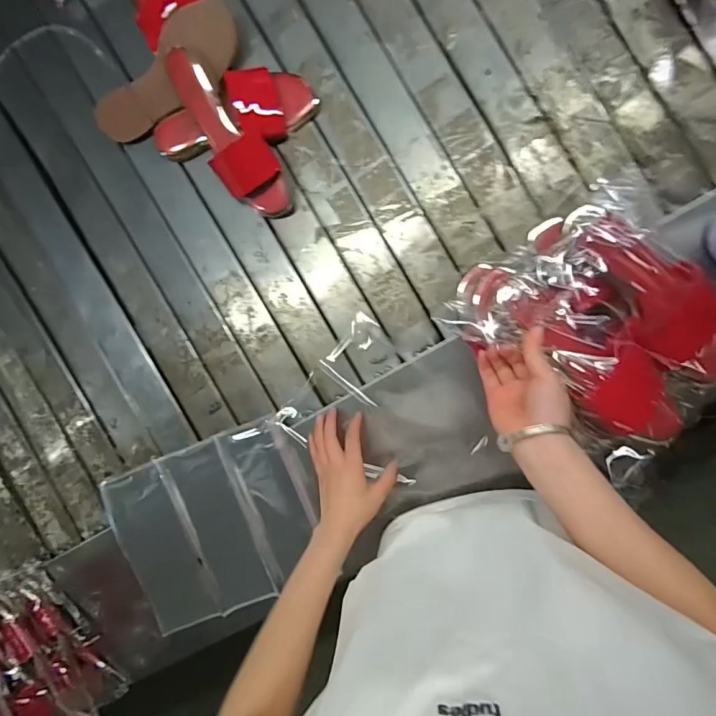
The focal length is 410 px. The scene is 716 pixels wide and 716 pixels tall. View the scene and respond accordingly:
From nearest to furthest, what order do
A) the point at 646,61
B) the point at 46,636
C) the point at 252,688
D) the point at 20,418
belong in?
the point at 252,688
the point at 646,61
the point at 46,636
the point at 20,418

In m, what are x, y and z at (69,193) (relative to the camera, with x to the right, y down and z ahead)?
(-0.453, -0.258, 0.640)

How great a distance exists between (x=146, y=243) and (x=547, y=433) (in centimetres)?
61.1

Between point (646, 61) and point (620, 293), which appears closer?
point (620, 293)

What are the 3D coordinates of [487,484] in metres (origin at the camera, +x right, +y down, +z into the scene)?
(0.179, 0.175, 0.564)

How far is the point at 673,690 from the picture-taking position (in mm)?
184

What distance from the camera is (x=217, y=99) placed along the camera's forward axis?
1.787ft

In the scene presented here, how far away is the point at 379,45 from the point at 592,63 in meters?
0.29

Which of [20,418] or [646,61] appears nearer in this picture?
[646,61]

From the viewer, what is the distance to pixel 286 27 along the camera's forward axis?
1.888 feet

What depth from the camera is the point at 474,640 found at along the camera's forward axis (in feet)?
0.84

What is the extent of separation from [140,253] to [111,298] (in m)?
0.08

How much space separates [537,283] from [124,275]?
593mm

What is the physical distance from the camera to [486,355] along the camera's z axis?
1.388 ft

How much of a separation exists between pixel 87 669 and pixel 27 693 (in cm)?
9.5

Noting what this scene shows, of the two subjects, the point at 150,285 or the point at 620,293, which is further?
the point at 150,285

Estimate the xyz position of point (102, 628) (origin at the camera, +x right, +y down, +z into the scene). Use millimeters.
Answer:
(-415, 439, 663)

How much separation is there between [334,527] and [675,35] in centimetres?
77.1

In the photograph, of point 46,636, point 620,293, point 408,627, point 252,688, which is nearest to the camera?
point 408,627

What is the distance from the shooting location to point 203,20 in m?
0.53

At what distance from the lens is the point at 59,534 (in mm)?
684

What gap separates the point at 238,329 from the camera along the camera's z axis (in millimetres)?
618

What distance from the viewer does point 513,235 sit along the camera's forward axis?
0.57m
